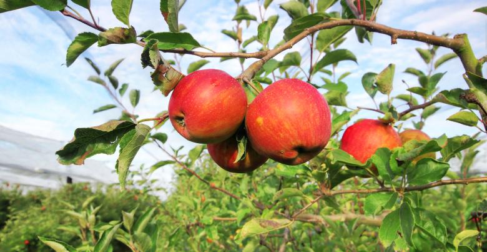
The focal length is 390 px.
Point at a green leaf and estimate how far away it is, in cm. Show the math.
Position in the image: (93, 141)
Edge pixels: (57, 159), (133, 123)
Span in the image = √((133 − 57)² + (159 − 123)²) = 84 px
Real span ≈ 7.7 cm
Distance = focal length × real span / span in the image = 390 × 7.7 / 84 = 35.8 cm
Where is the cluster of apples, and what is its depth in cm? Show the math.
Position in the image: (261, 119)
Edge pixels: (168, 107), (329, 132)
Span in the image = √((329 − 168)² + (132 − 107)²) = 163 px
Real span ≈ 14.8 cm
Distance = focal length × real span / span in the image = 390 × 14.8 / 163 = 35.4 cm
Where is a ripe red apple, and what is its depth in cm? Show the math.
Position in the image: (289, 122)
Edge pixels: (246, 130), (329, 114)
Span in the image = √((329 − 246)² + (130 − 114)²) = 85 px
Real span ≈ 7.6 cm
Distance = focal length × real span / span in the image = 390 × 7.6 / 85 = 34.9 cm
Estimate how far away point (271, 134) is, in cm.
34.5
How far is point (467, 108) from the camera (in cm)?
42.3
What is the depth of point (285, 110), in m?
0.35
